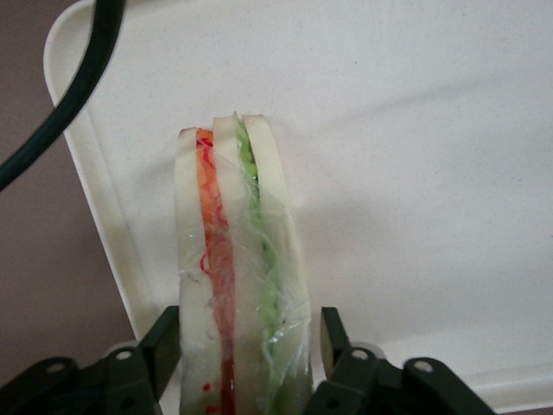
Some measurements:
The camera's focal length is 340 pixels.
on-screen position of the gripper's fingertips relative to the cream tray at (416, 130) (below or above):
below
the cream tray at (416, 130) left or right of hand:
right
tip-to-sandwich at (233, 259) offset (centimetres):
left by 1, up by 4, back by 3
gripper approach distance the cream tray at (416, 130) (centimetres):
3
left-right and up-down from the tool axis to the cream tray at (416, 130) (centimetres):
right by 8, up by 9
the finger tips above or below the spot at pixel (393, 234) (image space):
below
